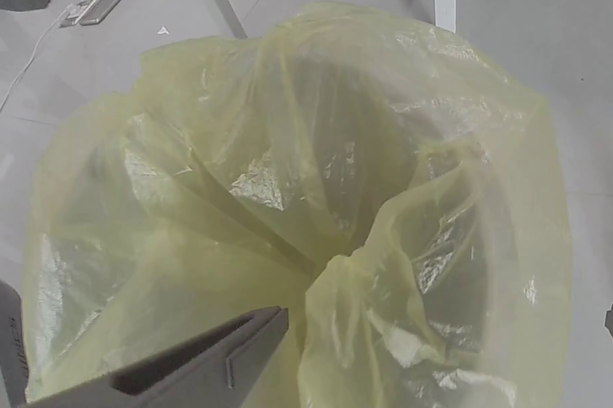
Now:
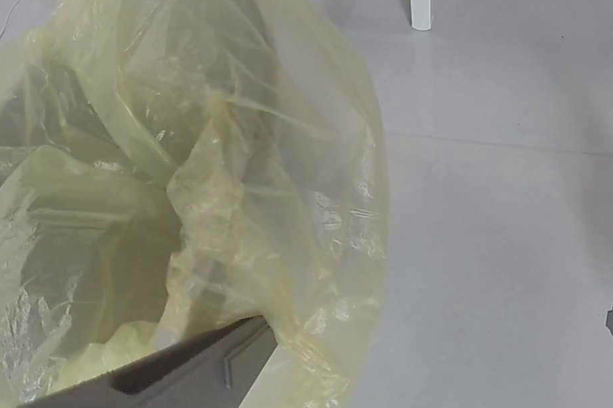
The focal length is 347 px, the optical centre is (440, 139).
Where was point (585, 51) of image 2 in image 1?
[605, 92]
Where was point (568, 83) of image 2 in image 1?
[589, 126]
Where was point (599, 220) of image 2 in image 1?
out of view
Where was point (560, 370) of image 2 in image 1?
[583, 405]
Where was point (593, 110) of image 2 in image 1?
out of view
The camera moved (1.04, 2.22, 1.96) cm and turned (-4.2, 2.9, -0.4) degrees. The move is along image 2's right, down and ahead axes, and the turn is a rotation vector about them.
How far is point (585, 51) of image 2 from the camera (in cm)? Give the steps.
In image 1: (605, 92)
Lens distortion: too large to triangulate
Estimated depth ≈ 44.2 cm
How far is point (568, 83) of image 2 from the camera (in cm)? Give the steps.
In image 1: (589, 126)
Lens distortion: too large to triangulate
Estimated depth ≈ 41.5 cm
